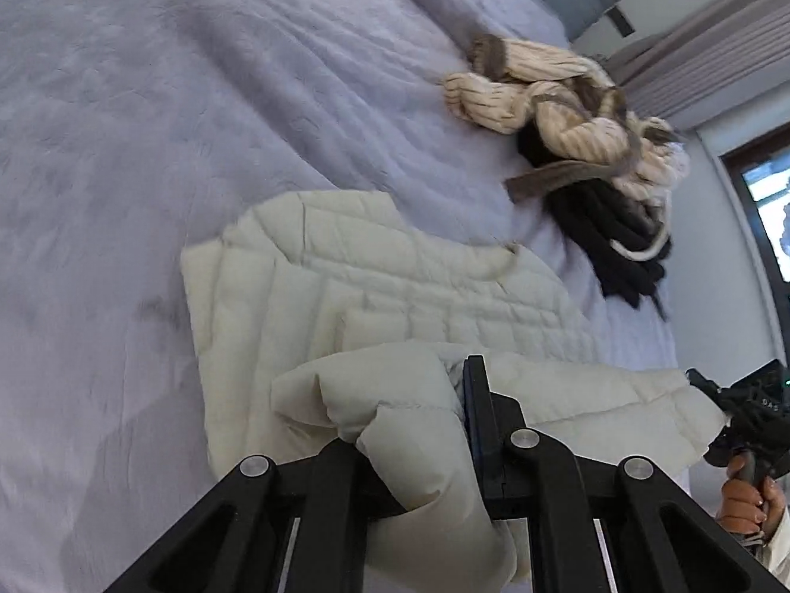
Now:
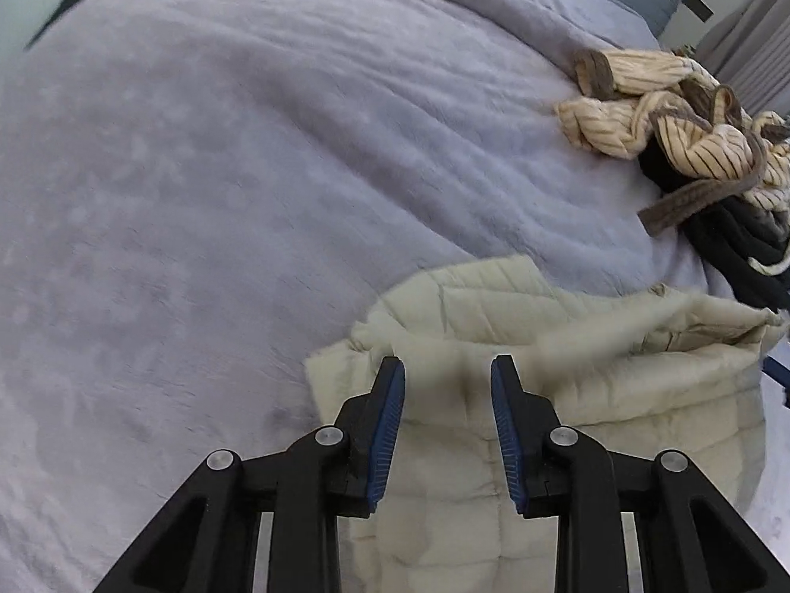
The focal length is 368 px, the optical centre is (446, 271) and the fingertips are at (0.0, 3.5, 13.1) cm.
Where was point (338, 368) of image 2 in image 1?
[208, 264]
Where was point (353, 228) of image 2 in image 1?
[238, 148]
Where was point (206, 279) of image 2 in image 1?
[107, 176]
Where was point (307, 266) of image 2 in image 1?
[194, 174]
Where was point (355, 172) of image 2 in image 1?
[249, 102]
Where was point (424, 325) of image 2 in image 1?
[287, 237]
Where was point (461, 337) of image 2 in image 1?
[317, 253]
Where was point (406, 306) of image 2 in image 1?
[273, 218]
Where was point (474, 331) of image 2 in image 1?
[330, 249]
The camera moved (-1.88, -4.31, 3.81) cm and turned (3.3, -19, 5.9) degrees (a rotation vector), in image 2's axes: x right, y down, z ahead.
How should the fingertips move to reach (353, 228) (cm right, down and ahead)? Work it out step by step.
Same point in image 1: (238, 148)
Lens distortion: too large to triangulate
Estimated depth ~ 29.6 cm
Right of the camera ~ -7.7 cm
Down from the camera ~ -3.5 cm
Offset = (right, down, depth) - fingertips = (-7.7, -3.5, 29.6) - (0.0, 3.5, 13.1) = (-7.7, -7.0, 16.5) cm
Would closing now pinch that exact spot? no
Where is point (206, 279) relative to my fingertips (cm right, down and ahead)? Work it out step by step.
Same point in image 1: (107, 176)
Lens distortion: too large to triangulate
Estimated depth ~ 22.9 cm
Right of the camera ~ -17.7 cm
Down from the camera ~ 0.6 cm
Offset = (right, down, depth) - fingertips = (-17.7, 0.6, 22.9) - (0.0, 3.5, 13.1) = (-17.7, -2.9, 9.8) cm
Would closing now pinch that exact spot? no
